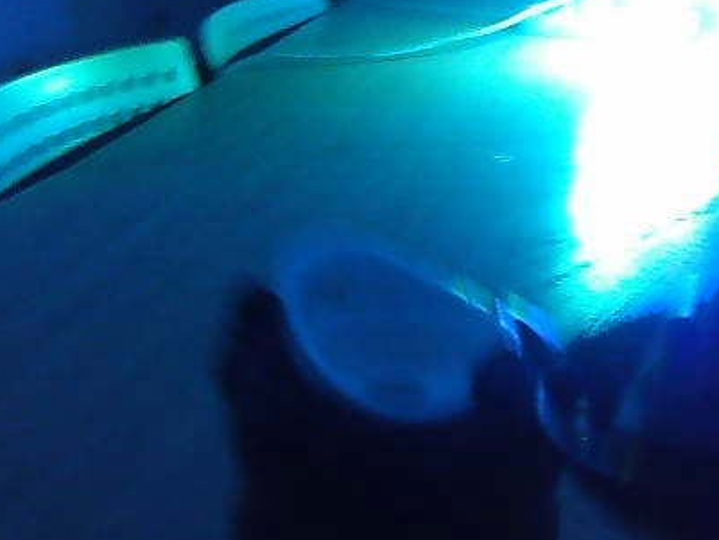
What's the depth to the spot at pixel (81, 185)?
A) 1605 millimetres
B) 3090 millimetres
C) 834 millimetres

C) 834 millimetres

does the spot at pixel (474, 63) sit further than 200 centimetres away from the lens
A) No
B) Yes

A) No

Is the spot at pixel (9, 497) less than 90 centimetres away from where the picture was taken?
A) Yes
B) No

A) Yes

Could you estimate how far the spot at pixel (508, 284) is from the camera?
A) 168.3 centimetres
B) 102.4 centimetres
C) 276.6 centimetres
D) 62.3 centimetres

D) 62.3 centimetres

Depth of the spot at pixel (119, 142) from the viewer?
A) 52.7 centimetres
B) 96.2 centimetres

B) 96.2 centimetres

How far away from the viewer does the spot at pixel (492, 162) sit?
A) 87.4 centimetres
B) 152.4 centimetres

A) 87.4 centimetres

